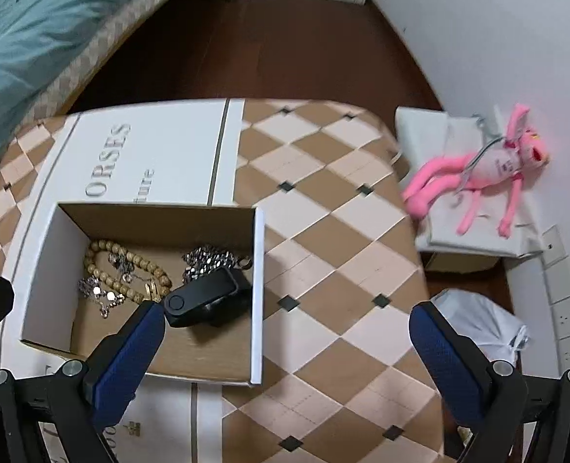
measured distance the surface at column 369, row 57 to the surface at column 442, row 109	52.5cm.
the surface at column 351, row 354 ↔ the surface at column 155, row 215 distance	19.3cm.
the surface at column 118, row 119 distance from lens	34.2cm.
the surface at column 299, row 258 depth (from camera)	27.1cm.
